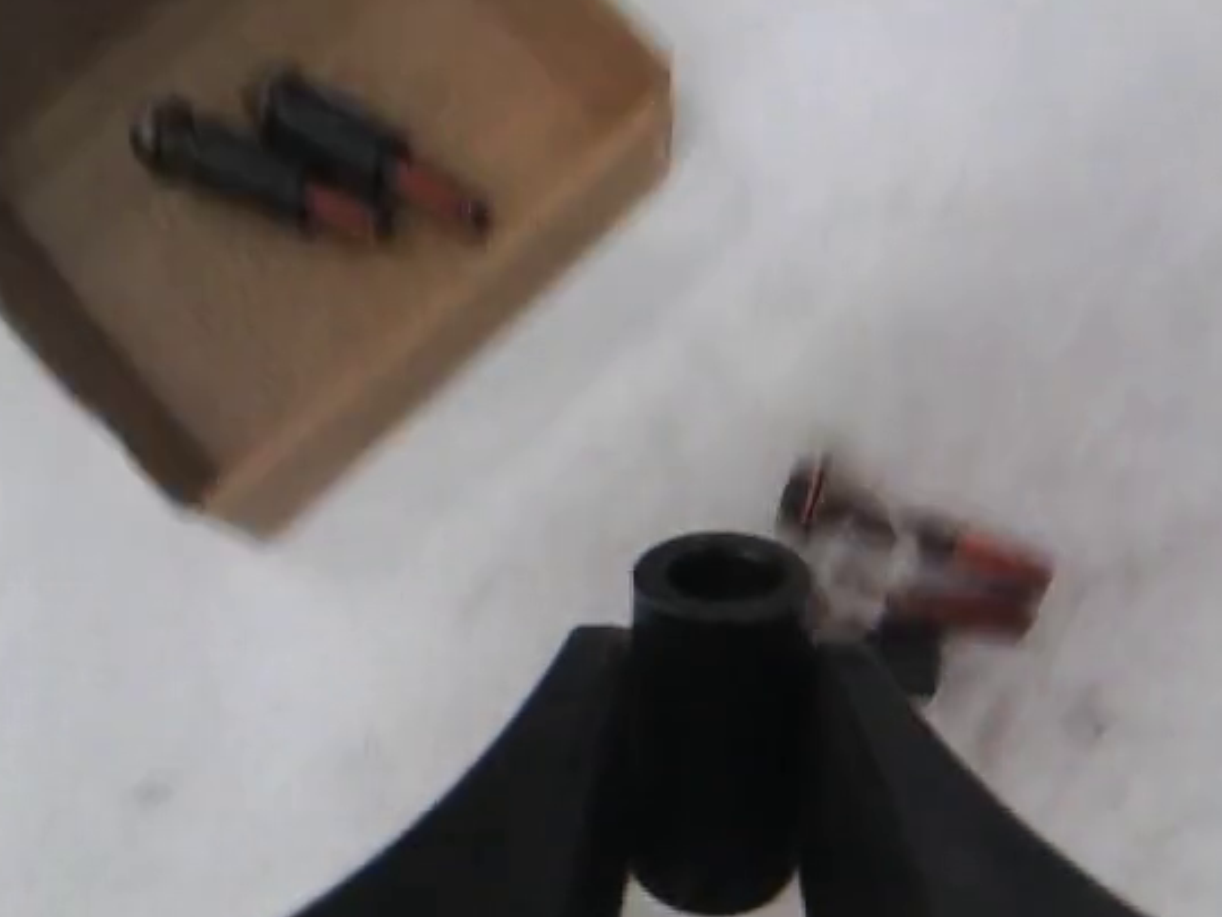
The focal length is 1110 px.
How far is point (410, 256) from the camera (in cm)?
34.0
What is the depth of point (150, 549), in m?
0.319
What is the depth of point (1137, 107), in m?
0.356
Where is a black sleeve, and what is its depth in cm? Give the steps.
Pixel: (718, 664)
Opposite edges: (709, 916), (727, 533)
Size in pixels = sqrt((727 - 709)**2 + (916 - 533)**2) = 383 px
Physical size ~ 3.7 cm
Distance from the camera = focal length * physical size / size in pixels = 1110 * 3.7 / 383 = 10.7 cm
